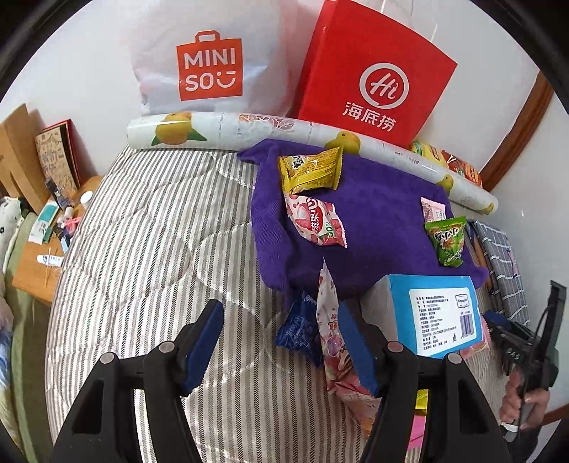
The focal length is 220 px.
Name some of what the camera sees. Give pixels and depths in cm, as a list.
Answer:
- purple towel [376, 228]: 27.9 cm
- yellow snack packet [310, 170]: 24.5 cm
- striped mattress [149, 249]: 20.3 cm
- light blue tissue pack [439, 316]: 16.1 cm
- green snack packet [446, 240]: 25.7 cm
- long pink-and-white packet [328, 320]: 15.3 cm

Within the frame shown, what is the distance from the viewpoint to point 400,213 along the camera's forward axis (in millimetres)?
310

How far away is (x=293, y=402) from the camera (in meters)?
0.157

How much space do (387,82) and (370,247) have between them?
256 mm

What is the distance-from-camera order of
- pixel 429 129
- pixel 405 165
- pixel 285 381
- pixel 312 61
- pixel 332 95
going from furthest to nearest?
pixel 429 129, pixel 405 165, pixel 332 95, pixel 312 61, pixel 285 381

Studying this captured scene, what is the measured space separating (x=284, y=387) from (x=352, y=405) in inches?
2.45

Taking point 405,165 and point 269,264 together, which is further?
point 405,165

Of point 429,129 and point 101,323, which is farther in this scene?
point 429,129

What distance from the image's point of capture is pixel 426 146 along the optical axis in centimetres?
38.6

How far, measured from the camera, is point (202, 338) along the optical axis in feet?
0.267

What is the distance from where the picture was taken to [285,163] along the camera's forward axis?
27.3 cm

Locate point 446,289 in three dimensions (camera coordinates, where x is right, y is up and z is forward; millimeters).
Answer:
(175, -44, 179)

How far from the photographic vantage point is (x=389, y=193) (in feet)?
1.076

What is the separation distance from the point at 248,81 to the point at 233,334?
0.298 metres

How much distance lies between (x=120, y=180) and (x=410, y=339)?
15.21 inches

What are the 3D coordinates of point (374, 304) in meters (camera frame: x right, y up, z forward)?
(0.088, -0.053, 0.189)

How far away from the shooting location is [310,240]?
0.223 m

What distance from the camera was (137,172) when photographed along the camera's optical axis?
0.250 metres
